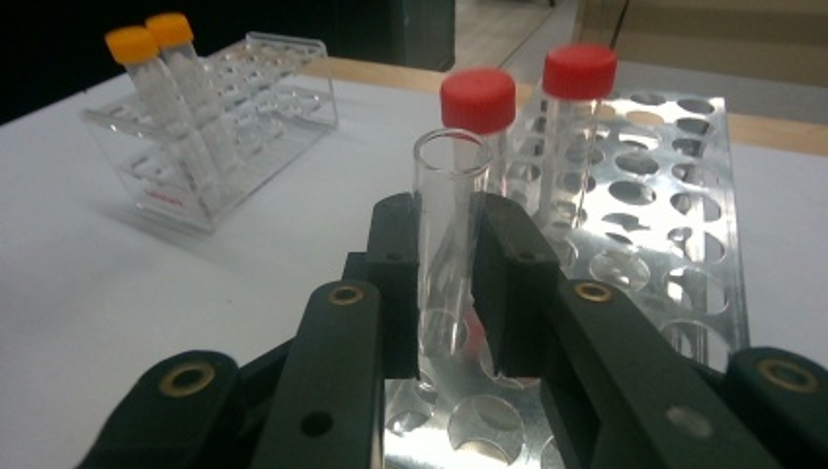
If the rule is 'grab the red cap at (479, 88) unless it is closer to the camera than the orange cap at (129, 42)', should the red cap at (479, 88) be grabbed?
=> no
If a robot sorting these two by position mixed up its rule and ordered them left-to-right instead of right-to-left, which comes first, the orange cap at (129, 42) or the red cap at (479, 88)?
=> the orange cap
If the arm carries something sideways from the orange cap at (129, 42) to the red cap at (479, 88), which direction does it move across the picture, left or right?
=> right
